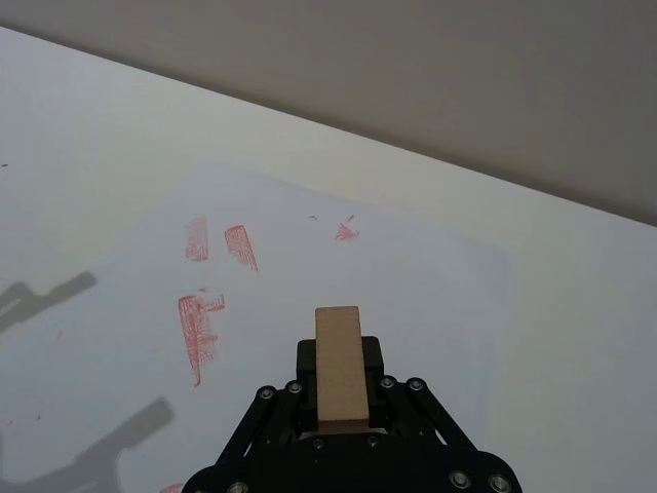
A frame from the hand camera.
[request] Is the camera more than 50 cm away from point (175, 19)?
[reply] No.
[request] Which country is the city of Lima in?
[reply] Peru
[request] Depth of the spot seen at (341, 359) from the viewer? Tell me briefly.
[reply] Somewhere near 14.6 cm.
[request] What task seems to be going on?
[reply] Possibly stamping or marking paper
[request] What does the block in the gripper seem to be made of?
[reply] It seems to be made of wood.
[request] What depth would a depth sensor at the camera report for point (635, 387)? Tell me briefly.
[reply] I'd estimate 19.4 cm.
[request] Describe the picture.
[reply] A black gripper holds a tan rectangular block over a white sheet with several red marks, lying on a white surface.
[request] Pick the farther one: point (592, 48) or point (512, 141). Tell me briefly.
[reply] Point (512, 141) sits farther back.
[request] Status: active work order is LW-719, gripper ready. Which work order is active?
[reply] LW-719
